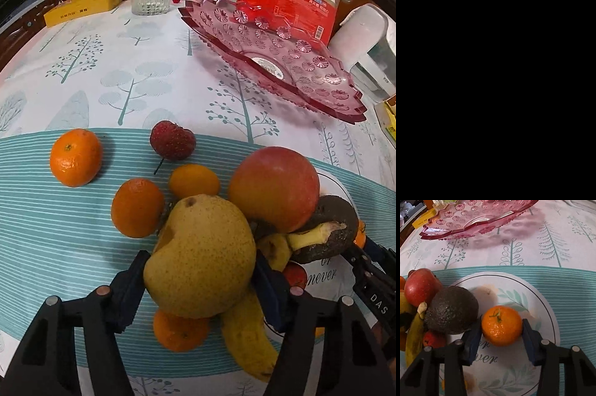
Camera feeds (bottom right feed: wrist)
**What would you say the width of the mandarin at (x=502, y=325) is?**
0.041 meters

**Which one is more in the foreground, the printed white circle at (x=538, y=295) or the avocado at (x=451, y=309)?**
the avocado

